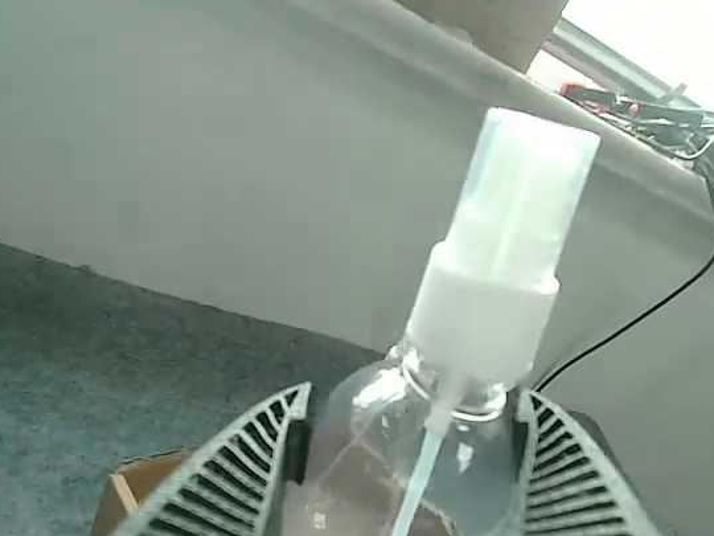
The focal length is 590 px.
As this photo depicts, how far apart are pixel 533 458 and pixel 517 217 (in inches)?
1.69

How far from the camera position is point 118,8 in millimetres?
385

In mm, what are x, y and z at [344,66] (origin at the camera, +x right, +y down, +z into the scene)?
(-8, -140, 422)

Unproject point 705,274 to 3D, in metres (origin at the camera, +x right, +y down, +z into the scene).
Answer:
(0.332, 0.006, 0.555)

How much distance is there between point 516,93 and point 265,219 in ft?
0.692

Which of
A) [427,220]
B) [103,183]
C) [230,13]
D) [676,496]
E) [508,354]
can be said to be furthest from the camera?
[676,496]

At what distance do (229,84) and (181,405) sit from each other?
0.216 metres

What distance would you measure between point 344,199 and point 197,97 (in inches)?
5.00

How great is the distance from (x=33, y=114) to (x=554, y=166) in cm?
40.8

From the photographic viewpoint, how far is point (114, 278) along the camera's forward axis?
46.6 cm

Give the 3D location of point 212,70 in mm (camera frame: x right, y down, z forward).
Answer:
(-97, -132, 411)

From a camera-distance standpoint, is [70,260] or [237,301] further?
[237,301]

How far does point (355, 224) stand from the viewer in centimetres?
47.9

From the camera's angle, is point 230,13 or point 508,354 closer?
point 508,354

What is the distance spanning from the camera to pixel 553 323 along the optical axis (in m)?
0.557

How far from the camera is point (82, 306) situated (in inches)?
16.47

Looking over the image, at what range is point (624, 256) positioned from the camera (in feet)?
1.746

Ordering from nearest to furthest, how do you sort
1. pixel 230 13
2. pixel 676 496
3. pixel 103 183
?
pixel 230 13
pixel 103 183
pixel 676 496

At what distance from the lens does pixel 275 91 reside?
16.66 inches

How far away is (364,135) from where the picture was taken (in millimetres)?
447

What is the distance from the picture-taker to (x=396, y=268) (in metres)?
0.505

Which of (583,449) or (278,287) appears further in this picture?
(278,287)

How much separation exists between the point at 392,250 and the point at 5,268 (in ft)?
0.913
